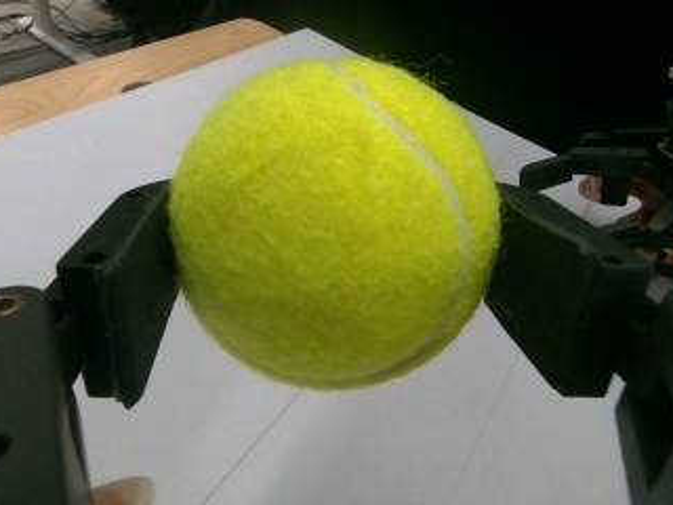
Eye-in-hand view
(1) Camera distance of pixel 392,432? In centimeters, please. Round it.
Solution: Roughly 25 cm from the viewpoint.
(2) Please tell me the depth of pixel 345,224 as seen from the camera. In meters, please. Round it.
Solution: It's about 0.06 m away.
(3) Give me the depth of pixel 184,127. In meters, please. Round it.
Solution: The camera is 0.39 m from pixel 184,127.
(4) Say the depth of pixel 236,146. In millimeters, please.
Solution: That's 66 mm.
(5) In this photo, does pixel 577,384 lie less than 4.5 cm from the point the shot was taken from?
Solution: no
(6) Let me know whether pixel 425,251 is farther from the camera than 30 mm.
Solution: yes
